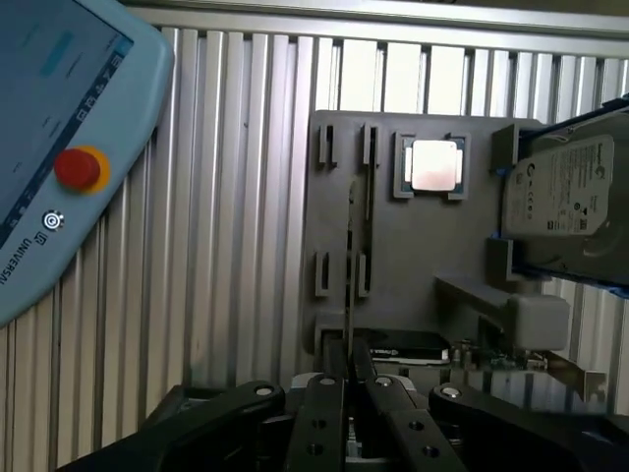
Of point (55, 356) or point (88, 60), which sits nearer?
point (88, 60)

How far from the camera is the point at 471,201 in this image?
0.342 m

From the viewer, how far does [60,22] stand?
0.992 ft

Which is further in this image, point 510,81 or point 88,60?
point 510,81

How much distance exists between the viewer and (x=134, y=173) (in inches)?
13.48

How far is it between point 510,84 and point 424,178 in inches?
5.08

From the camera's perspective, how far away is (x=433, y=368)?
0.270m

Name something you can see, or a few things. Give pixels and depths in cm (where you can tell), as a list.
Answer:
- ram (350, 256)
- hard drive (564, 186): 25.8 cm
- silver CPU chip (434, 165): 32.6 cm
- grey parts fixture (412, 246): 34.2 cm
- teach pendant (59, 147): 30.6 cm

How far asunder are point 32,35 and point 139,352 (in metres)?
0.274

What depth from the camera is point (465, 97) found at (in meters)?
0.349

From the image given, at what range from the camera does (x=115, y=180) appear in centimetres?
30.9

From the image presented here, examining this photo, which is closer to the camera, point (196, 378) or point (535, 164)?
point (535, 164)

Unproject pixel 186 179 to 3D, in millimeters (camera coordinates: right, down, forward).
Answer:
(-113, -54, 344)

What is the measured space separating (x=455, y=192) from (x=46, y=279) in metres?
0.348

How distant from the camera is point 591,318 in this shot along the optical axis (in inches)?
14.16

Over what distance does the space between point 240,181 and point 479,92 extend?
0.230 m

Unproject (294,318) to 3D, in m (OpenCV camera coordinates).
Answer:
(-0.017, 0.070, 0.351)

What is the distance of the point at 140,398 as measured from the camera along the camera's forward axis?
1.143ft
